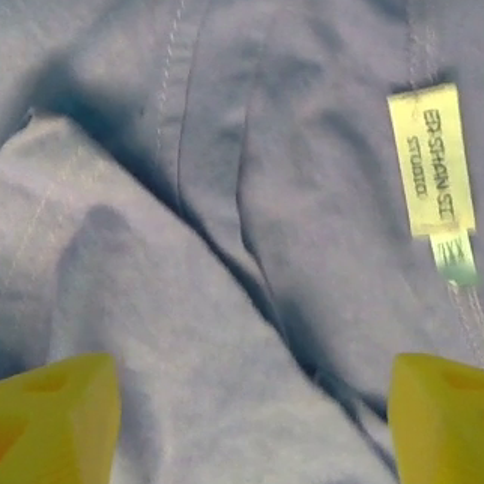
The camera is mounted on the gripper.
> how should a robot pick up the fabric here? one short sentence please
pinch a raised fold gently between the fingers and lift slowly so it doesn't snag or pull on the stitching.
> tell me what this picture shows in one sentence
a close view of crumpled bluish-grey fabric with visible seams and a sewn-in label on the right, with two yellow gripper fingers at the bottom corners.
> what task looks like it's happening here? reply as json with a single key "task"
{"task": "handling a garment, possibly to pick it up or fold it"}
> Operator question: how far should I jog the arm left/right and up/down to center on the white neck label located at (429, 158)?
Right: 1.8 inches and up: 0.2 inches.
